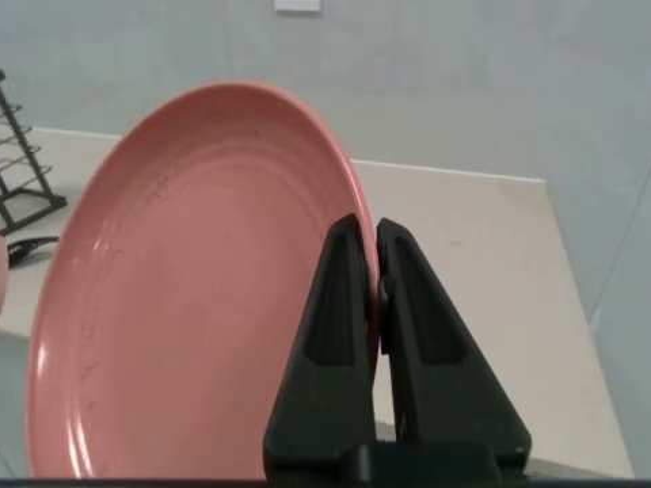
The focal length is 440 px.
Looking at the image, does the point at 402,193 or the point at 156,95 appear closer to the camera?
the point at 402,193

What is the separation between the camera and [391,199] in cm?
69.5

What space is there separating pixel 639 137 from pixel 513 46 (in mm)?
266

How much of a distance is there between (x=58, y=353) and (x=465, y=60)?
758mm

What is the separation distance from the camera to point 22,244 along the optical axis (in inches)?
22.99

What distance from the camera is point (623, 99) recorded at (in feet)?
2.287

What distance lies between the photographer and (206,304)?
0.540 feet

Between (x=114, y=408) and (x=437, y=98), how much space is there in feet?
2.514

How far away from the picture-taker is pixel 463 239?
0.594 m

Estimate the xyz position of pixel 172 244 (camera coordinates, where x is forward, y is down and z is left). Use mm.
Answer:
(178, 0, 61)

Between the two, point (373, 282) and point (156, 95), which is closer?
point (373, 282)

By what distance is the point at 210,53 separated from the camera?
35.28 inches

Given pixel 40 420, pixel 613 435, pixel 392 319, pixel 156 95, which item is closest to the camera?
pixel 392 319

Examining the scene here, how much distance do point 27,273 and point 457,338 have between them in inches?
23.74

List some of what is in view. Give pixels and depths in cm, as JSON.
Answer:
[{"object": "plate", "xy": [179, 283], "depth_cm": 17.3}]

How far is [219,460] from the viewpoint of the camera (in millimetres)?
140

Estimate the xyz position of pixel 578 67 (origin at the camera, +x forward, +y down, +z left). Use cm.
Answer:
(69.3, -28.8, -41.0)

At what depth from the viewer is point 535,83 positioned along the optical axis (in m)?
0.728
